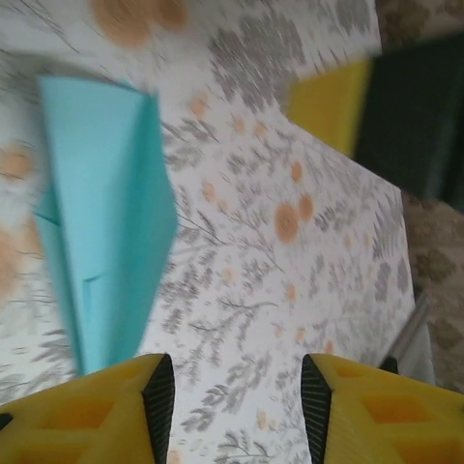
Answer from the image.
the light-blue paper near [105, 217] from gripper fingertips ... 14 centimetres.
